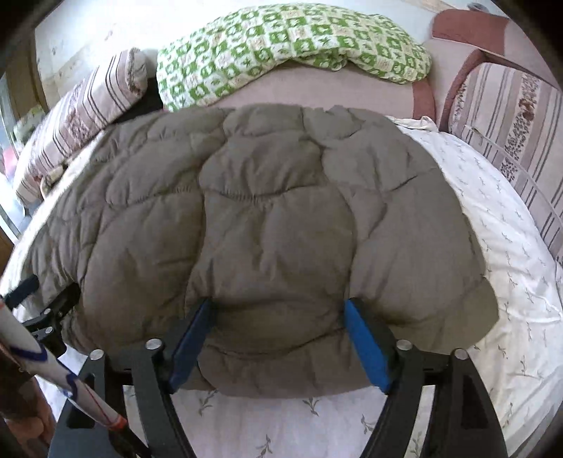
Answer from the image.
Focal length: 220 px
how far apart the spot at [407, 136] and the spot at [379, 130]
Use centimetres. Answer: About 3.7 cm.
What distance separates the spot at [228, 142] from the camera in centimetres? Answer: About 17.3 cm.
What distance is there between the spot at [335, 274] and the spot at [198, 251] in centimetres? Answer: About 7.6 cm.
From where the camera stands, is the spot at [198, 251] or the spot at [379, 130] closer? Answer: The spot at [198, 251].
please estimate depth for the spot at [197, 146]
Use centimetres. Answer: About 16.6 cm.
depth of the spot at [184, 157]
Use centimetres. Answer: About 15.3 cm.
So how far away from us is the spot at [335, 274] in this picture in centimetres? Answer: About 11.1 cm.
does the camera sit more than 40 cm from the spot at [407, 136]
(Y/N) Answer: N.
